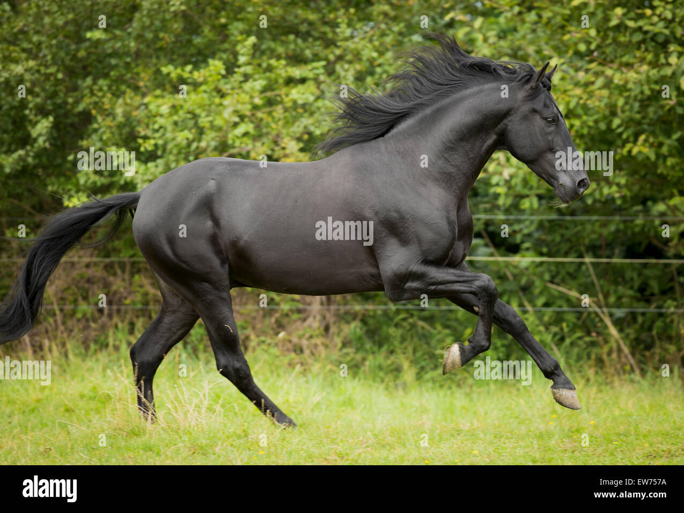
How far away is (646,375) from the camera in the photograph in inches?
598

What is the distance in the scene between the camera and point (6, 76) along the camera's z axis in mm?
15944

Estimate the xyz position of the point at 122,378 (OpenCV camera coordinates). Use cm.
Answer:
(-155, 86, 996)

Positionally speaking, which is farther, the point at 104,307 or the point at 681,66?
the point at 104,307

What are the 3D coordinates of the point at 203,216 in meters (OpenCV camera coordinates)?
(-0.89, -0.26, 9.07)

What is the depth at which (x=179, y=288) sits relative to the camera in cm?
947

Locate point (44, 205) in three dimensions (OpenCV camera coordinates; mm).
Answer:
(-3980, -685, 18835)

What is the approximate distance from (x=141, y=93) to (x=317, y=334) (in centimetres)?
370

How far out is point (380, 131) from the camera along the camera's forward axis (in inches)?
352

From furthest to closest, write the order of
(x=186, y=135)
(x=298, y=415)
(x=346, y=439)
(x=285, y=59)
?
(x=285, y=59) > (x=186, y=135) > (x=298, y=415) > (x=346, y=439)

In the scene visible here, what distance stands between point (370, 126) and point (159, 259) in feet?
5.47

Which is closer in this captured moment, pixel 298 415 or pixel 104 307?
pixel 298 415

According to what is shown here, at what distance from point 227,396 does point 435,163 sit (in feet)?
13.5

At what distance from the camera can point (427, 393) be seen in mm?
14053

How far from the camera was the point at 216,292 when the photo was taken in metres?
9.25

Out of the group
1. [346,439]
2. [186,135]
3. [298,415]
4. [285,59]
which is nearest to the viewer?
[346,439]

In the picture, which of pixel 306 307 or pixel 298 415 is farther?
pixel 306 307

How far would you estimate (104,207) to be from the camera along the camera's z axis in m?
10.0

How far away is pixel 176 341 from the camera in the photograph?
403 inches

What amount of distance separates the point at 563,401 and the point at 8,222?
11713 millimetres

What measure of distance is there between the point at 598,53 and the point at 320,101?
3144 millimetres

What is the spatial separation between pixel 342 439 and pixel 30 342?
9202mm

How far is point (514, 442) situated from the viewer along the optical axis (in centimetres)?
949
